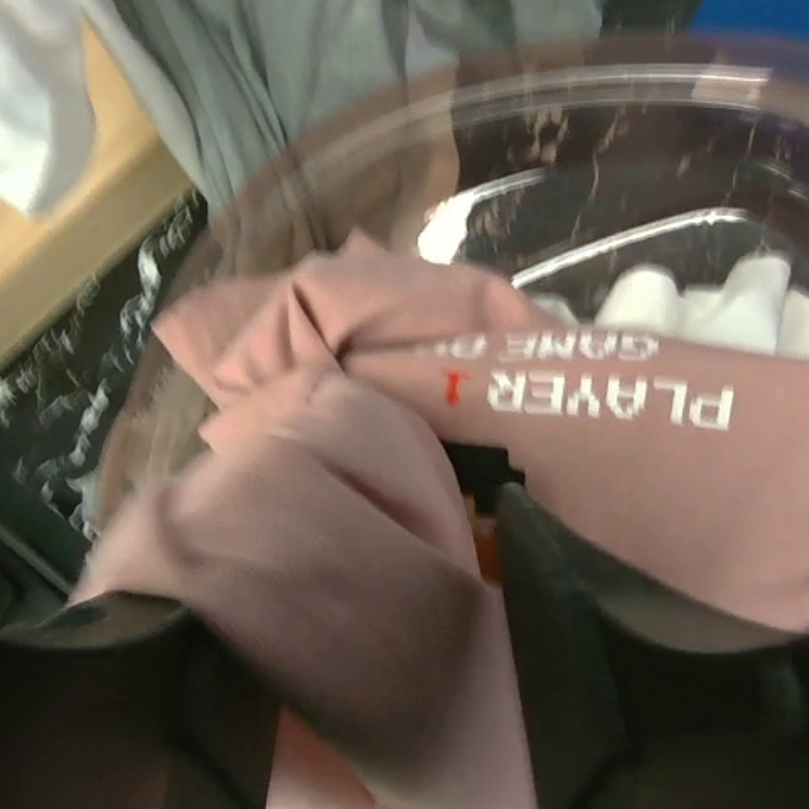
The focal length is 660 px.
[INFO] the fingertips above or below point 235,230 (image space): below
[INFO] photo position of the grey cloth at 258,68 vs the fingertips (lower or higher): higher
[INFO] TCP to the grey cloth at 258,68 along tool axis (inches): 11.7
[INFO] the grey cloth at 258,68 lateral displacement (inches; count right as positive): -3.1
